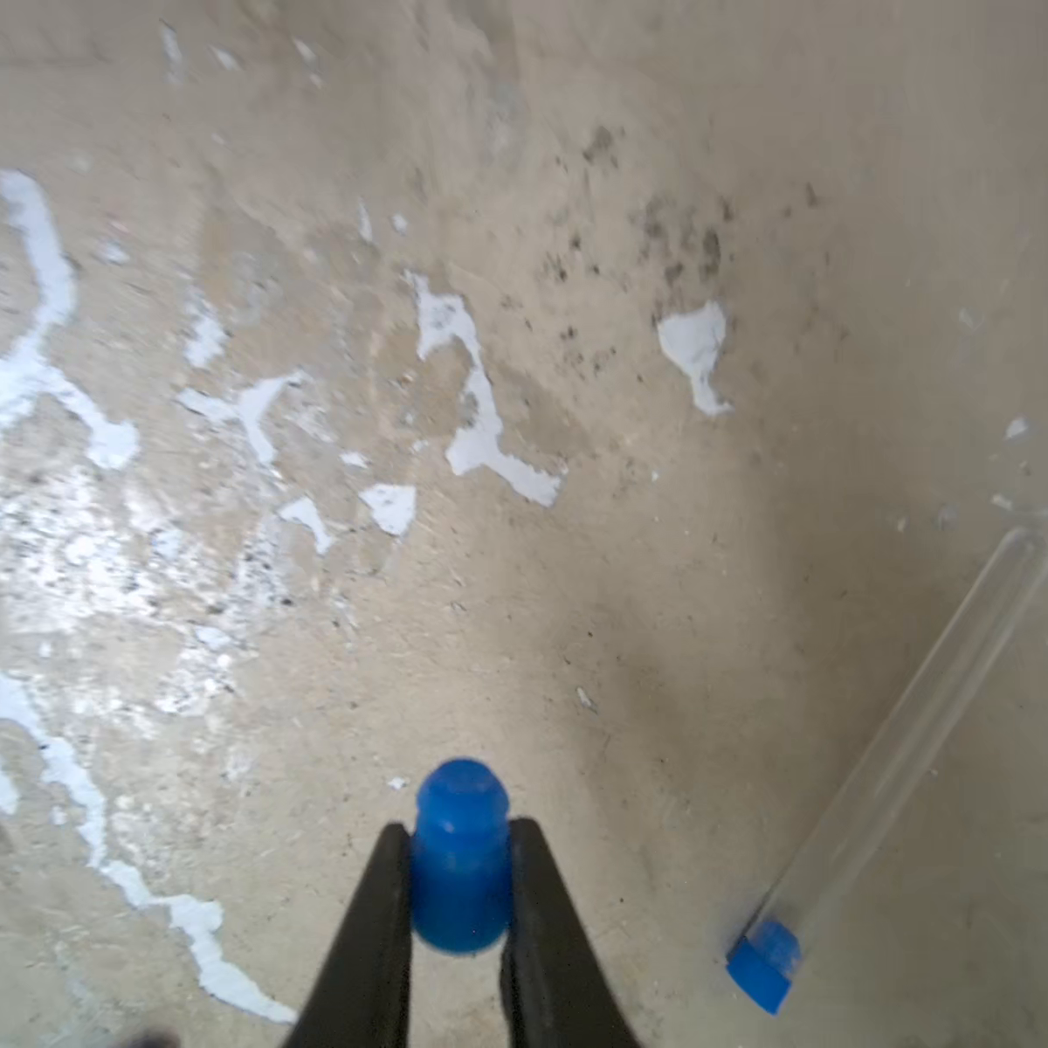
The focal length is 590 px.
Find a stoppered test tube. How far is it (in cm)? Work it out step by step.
Position in the image: (906, 754)
Edges: (745, 992), (1034, 532)
Apparent size = √((1034 − 745)² + (992 − 532)²) = 543 px
Actual size ≈ 16.3 cm
Distance from the camera = focal length × actual size / apparent size = 590 × 16.3 / 543 = 17.7 cm
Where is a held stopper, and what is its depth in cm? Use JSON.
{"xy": [458, 876], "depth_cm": 8.2}
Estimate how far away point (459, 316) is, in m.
0.161
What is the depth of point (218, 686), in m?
0.161
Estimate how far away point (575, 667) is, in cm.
17.4
